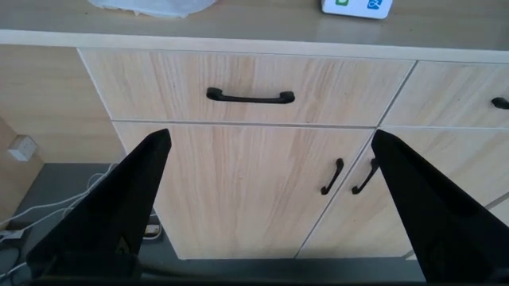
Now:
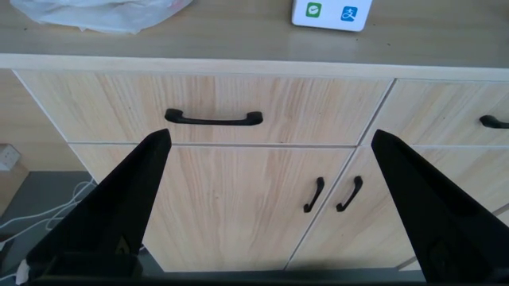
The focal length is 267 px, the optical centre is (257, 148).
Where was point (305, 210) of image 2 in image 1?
[322, 193]
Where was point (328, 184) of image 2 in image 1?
[346, 166]
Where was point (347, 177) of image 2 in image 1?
[364, 159]
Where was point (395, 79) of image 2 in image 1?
[417, 61]
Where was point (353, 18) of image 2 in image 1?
[378, 6]
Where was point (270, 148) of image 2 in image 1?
[296, 127]
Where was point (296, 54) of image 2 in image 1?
[329, 37]
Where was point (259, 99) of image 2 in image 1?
[292, 79]
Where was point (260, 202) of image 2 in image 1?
[281, 183]
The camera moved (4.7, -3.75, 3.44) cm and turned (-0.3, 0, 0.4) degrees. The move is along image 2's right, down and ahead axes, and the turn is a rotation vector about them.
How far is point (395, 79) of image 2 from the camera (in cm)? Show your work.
Same point in image 1: (417, 61)
Lens distortion: small
Corrected for the turn = (417, 61) rotated by (0.3, 0, -0.4) degrees = (417, 58)
Shift in x = 417 - 395 = 22 px
Pixels from centre = 417 - 257 = 160 px
Depth = (focal length × move right - pixels from centre × move ahead) / shift = (267 × 4.7 - 160 × 3.44) / 22 = (1254.9 - 550.4) / 22 = 704.5 / 22 = 32.0 cm
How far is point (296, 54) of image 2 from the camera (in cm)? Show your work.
Same point in image 1: (329, 37)
Lens distortion: small
Corrected for the turn = (329, 37) rotated by (0.3, 0, -0.4) degrees = (328, 35)
Shift in x = 328 - 296 = 32 px
Pixels from centre = 328 - 257 = 71 px
Depth = (focal length × move right - pixels from centre × move ahead) / shift = (267 × 4.7 - 71 × 3.44) / 32 = (1254.9 - 244.24) / 32 = 1010.66 / 32 = 31.6 cm
